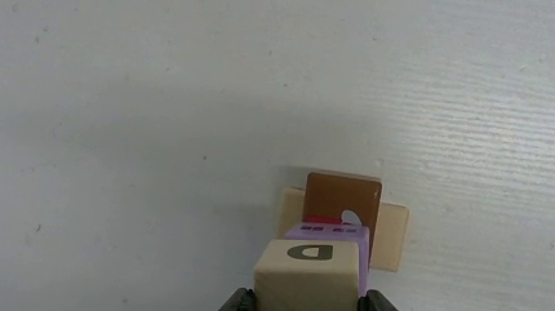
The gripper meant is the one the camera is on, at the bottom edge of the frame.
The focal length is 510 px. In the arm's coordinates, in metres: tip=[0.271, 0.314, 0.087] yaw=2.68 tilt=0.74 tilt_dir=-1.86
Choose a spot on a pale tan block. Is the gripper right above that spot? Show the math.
Pale tan block: at (309, 297)
Going straight down, the gripper lands at: (306, 299)
Offset right in the picture ≈ 0.001 m
Offset up in the picture ≈ 0.003 m
Picture right, in the arm's axes = (cos(yaw), sin(yaw)) = (cos(2.68), sin(2.68)) = (-0.895, 0.445)
Picture up, in the arm's axes = (-sin(yaw), cos(yaw)) = (-0.445, -0.895)
Move = offset right · picture right + offset up · picture up = 0.001 · (-0.895, 0.445) + 0.003 · (-0.445, -0.895) = (-0.002, -0.002) m
Target = tip + move = (0.271, 0.314) + (-0.002, -0.002) = (0.269, 0.312) m
Length of the move = √((-0.002)² + (-0.002)²) = 0.003 m
Lined up (within 0.02 m)? 0.003 < 0.02, so yes
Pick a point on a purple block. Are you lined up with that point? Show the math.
Purple block: at (305, 230)
Going straight down, the gripper lands at: (306, 299)
Offset right in the picture ≈ -0.008 m
Offset up in the picture ≈ 0.015 m
Picture right, in the arm's axes = (cos(yaw), sin(yaw)) = (cos(2.68), sin(2.68)) = (-0.895, 0.445)
Picture up, in the arm's axes = (-sin(yaw), cos(yaw)) = (-0.445, -0.895)
Move = offset right · picture right + offset up · picture up = -0.008 · (-0.895, 0.445) + 0.015 · (-0.445, -0.895) = (0.000, -0.017) m
Target = tip + move = (0.271, 0.314) + (0.000, -0.017) = (0.271, 0.297) m
Length of the move = √(0.000² + (-0.017)²) = 0.017 m
Lined up (within 0.02 m)? 0.017 < 0.02, so yes
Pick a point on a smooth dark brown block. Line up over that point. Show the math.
Smooth dark brown block: at (337, 198)
Going straight down, the gripper lands at: (306, 299)
Offset right in the picture ≈ 0.004 m
Offset up in the picture ≈ 0.026 m
Picture right, in the arm's axes = (cos(yaw), sin(yaw)) = (cos(2.68), sin(2.68)) = (-0.895, 0.445)
Picture up, in the arm's axes = (-sin(yaw), cos(yaw)) = (-0.445, -0.895)
Move = offset right · picture right + offset up · picture up = 0.004 · (-0.895, 0.445) + 0.026 · (-0.445, -0.895) = (-0.015, -0.021) m
Target = tip + move = (0.271, 0.314) + (-0.015, -0.021) = (0.256, 0.293) m
Length of the move = √((-0.015)² + (-0.021)²) = 0.026 m
Lined up before moving (within 0.02 m)? 0.026 ≥ 0.02, so no
